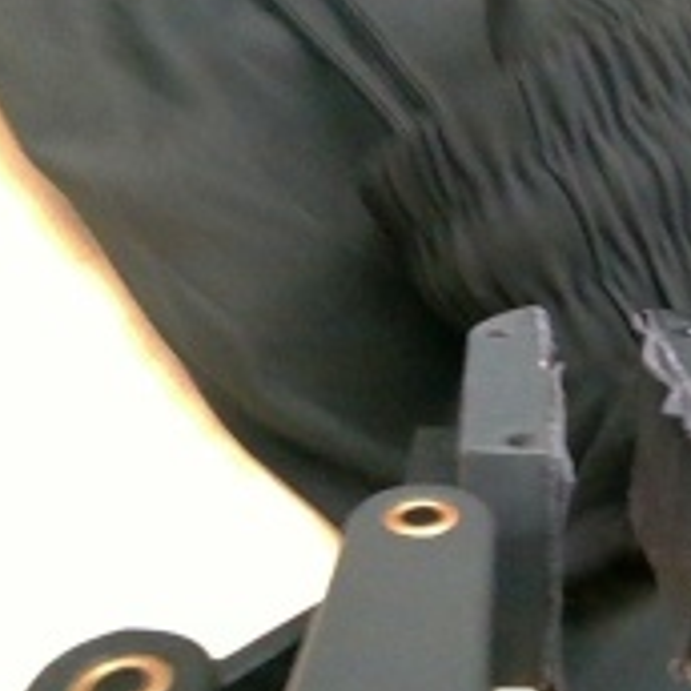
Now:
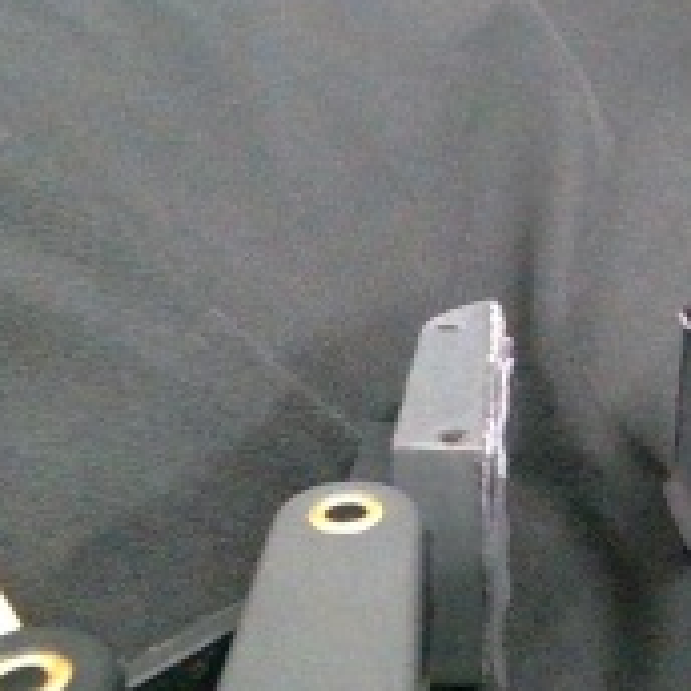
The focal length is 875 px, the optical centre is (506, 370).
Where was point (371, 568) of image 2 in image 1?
on the gripper
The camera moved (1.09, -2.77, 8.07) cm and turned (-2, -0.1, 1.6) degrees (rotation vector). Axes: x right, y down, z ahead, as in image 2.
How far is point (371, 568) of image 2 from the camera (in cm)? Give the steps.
Match in image 1: it moves with the camera, so can't triangulate
Estimated depth ≈ 6.3 cm
